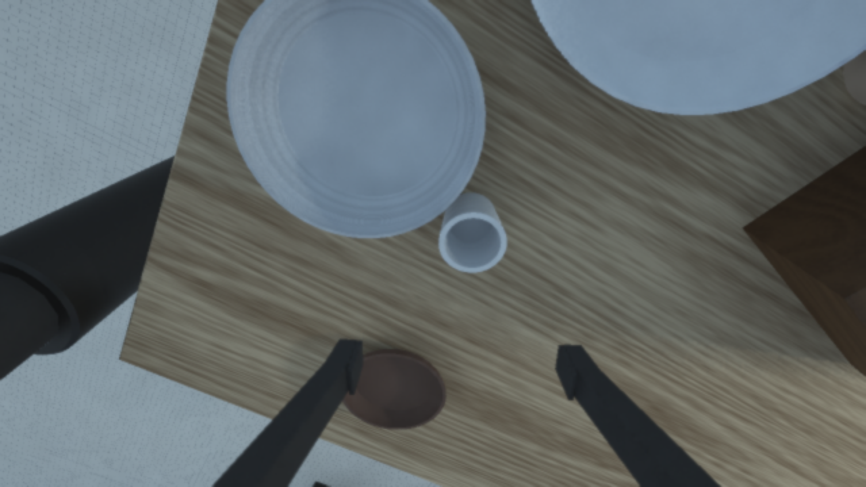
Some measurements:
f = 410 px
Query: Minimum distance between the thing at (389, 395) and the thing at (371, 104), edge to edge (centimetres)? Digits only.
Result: 10.4
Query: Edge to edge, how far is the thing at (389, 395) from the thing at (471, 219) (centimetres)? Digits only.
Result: 9.6
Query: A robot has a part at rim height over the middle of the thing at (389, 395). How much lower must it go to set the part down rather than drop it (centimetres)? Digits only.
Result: 1.2
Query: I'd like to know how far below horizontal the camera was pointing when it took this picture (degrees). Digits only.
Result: 62
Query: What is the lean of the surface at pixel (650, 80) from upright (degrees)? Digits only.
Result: 54
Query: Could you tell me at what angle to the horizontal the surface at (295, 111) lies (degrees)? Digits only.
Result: 0
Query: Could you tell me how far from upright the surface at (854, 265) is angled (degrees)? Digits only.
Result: 0
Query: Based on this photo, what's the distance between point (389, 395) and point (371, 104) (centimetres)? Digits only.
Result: 22.9
